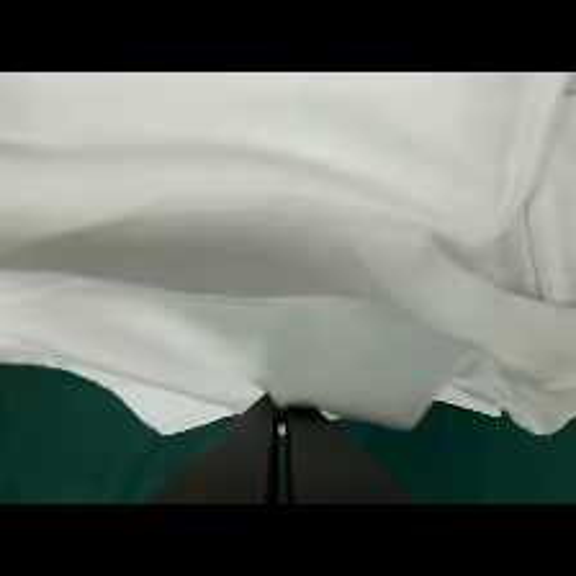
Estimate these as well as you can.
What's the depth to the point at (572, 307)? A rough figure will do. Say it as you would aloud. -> eleven inches
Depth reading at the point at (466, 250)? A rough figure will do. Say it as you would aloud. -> eleven inches
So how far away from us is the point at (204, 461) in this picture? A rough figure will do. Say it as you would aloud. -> five inches
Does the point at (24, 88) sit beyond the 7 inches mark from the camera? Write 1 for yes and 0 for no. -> 1
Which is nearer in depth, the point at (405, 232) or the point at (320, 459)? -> the point at (320, 459)
